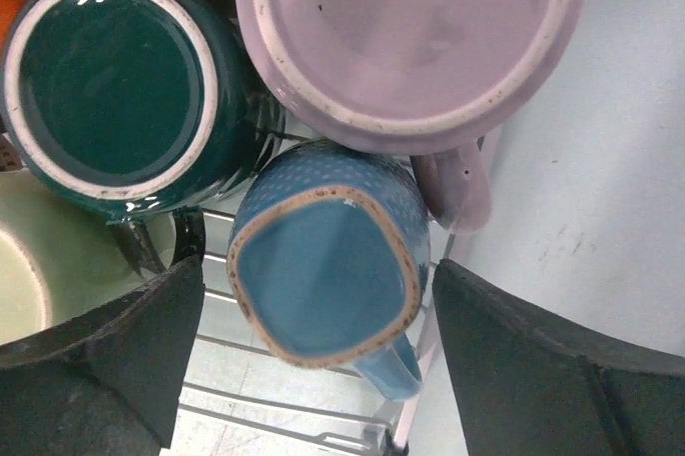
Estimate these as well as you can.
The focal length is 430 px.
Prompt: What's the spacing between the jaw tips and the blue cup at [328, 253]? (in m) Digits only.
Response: 0.03

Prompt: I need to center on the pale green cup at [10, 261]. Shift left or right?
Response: left

